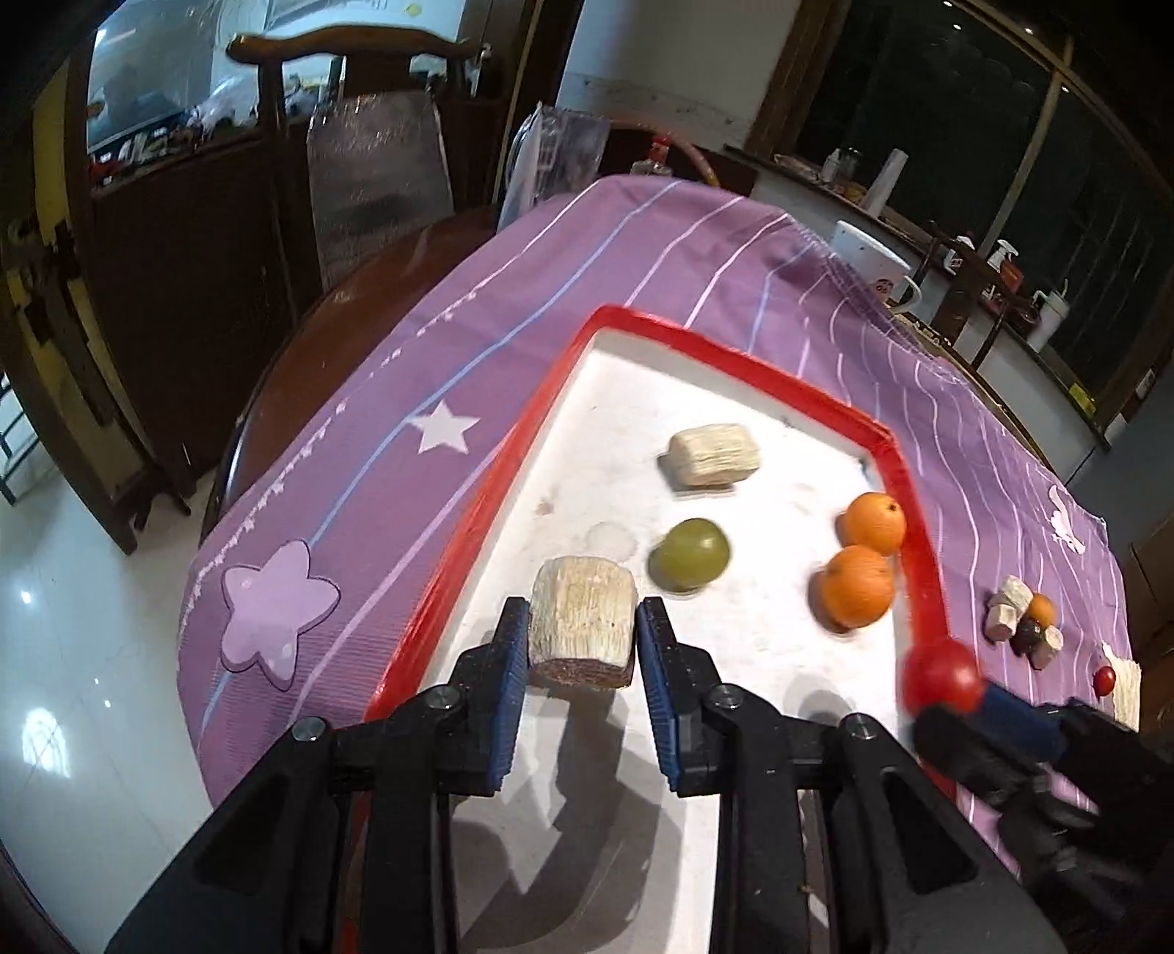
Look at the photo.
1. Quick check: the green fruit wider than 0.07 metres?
No
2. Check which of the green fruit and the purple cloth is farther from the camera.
The purple cloth
